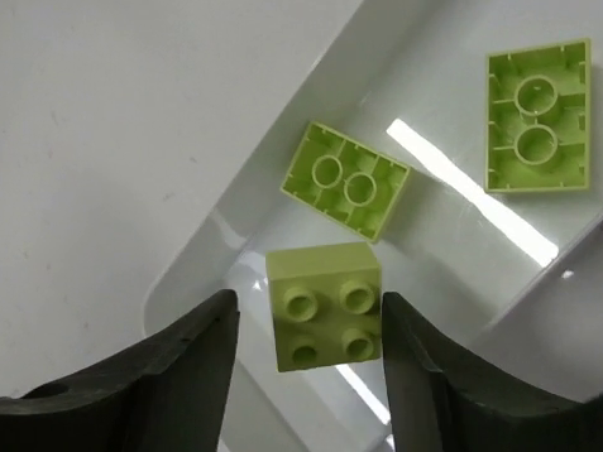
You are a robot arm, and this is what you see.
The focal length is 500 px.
Q1. Of the spot at column 436, row 236 and the spot at column 293, row 219, which is a longer way from the camera?
A1. spot at column 293, row 219

Q2. Can you tell if the spot at column 448, row 91 is closer to the camera than the spot at column 584, row 169? (yes/no)
A2. no

Q3. depth of the spot at column 601, row 243
[centimetres] Number only.
A3. 16.0

Q4. What's the camera depth reading for the spot at column 80, row 96? [centimetres] Number only.
A4. 31.5

Q5. Q: distance between the spot at column 436, row 236 and the spot at column 162, row 224? [centimetres] Number only.
A5. 15.1

Q6. Can you tell how far the spot at column 162, row 224 is from the camera? [centimetres] Number only.
A6. 27.2

Q7. I want to know how far the spot at column 584, row 169 is from the spot at column 448, row 91. [centimetres] Number only.
A7. 6.4

